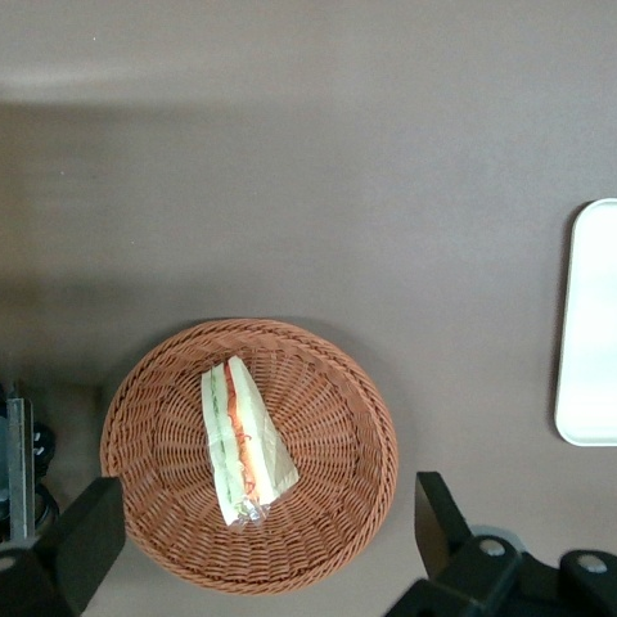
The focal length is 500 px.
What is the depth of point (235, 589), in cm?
50.1
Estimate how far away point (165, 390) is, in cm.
51.0
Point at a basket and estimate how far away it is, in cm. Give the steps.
Location: (347, 424)
Opposite edges: (187, 329), (313, 582)
Size in pixels = sqrt((313 - 187)^2 + (582 - 329)^2) = 283 px
Physical size ≈ 28.6 cm
Depth = focal length * physical size / size in pixels = 500 * 28.6 / 283 = 50.5 cm
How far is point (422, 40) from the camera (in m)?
0.481
